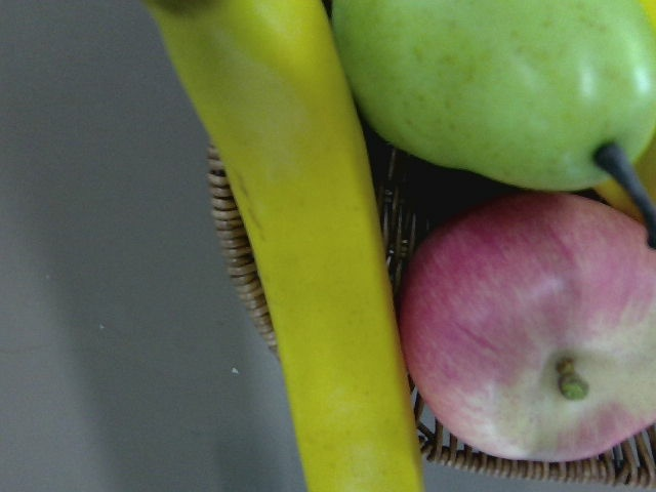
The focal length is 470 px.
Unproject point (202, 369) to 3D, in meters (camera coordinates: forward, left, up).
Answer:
(0.226, 0.060, -0.060)

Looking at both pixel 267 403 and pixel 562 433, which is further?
pixel 267 403

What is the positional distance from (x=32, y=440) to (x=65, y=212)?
0.448 feet

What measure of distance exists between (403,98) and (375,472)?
105 millimetres

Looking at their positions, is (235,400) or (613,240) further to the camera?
(235,400)

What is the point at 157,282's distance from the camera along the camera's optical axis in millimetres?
208

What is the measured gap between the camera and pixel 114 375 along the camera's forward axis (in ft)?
0.753

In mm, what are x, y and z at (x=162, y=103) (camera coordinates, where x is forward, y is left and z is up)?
(177, 62, 53)

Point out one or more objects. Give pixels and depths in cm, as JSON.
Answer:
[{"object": "glossy rim banana", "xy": [308, 286], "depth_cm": 12.5}]

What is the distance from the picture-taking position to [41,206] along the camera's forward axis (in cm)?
19.6

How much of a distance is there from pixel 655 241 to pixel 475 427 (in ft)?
0.239

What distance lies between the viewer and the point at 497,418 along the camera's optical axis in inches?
4.98

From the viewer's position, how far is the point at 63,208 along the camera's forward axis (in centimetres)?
19.6

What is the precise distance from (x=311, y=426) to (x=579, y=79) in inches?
4.39

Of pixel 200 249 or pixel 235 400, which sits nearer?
pixel 200 249

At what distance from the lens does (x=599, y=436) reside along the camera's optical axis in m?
0.130

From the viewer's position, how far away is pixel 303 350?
0.434 ft

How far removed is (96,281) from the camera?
20.9 cm
